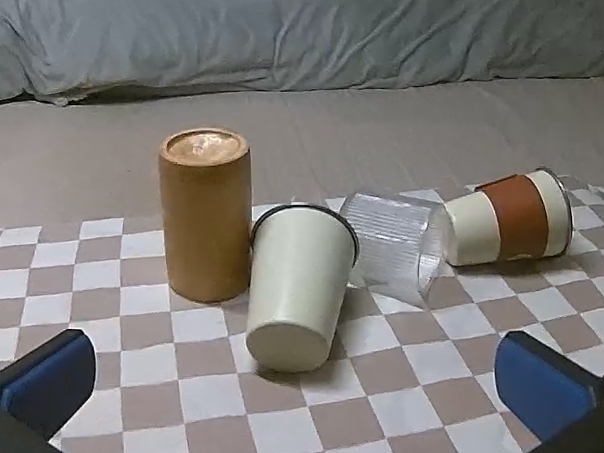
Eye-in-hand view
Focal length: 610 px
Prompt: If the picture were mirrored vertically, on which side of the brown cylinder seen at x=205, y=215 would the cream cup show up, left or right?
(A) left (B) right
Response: B

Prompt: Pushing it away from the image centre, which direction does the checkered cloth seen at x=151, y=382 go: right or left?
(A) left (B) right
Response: A

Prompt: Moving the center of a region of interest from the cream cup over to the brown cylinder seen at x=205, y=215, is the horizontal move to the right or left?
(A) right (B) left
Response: B

